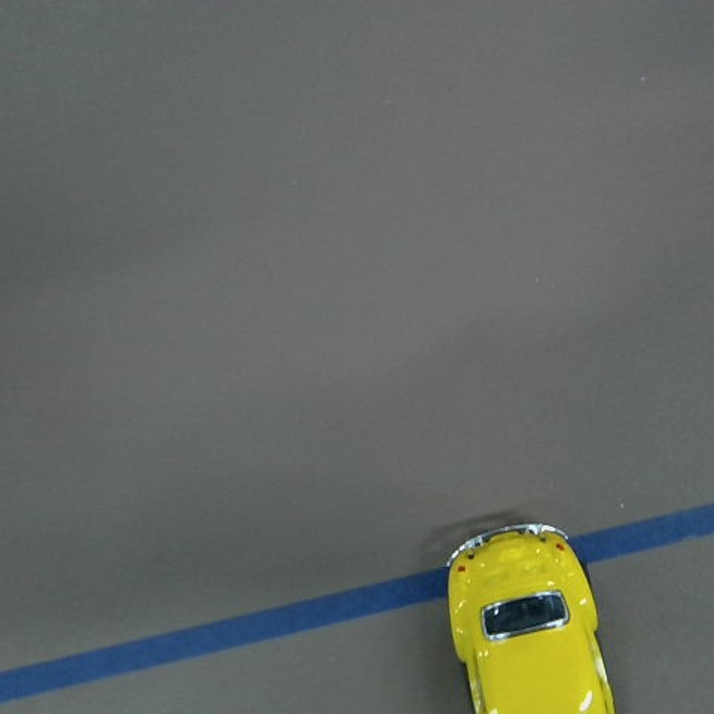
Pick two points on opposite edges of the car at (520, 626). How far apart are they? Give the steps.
Real size ~ 4.7 cm
Edges: (452, 639), (597, 612)
Size in the image = sqrt((597 - 452)**2 + (639 - 612)**2) = 147 px
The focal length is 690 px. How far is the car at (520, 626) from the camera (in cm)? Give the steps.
Distance = focal length * real size / size in the image = 690 * 4.7 / 147 = 22.1 cm
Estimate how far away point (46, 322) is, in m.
0.259
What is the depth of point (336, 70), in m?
0.266
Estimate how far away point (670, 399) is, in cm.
24.7
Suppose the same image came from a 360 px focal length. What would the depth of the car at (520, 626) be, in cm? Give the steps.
Distance = focal length * real size / size in the image = 360 * 4.7 / 147 = 11.5 cm
